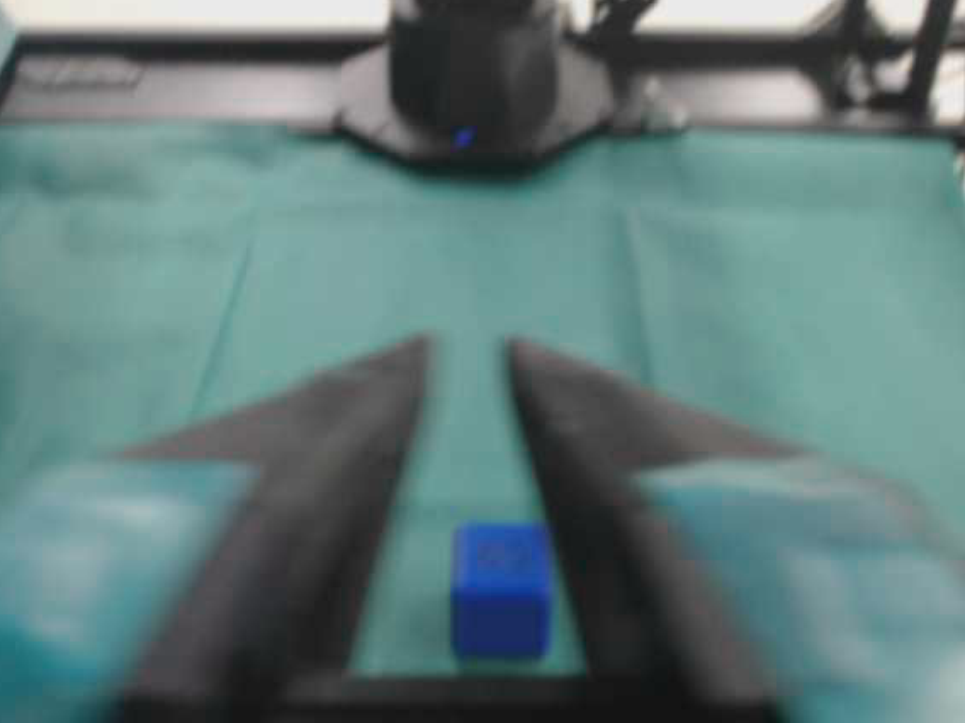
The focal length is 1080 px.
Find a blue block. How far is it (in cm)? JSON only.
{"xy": [502, 588], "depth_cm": 41.3}
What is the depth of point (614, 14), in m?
0.910
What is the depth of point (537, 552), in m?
0.427
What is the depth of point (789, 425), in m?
0.122
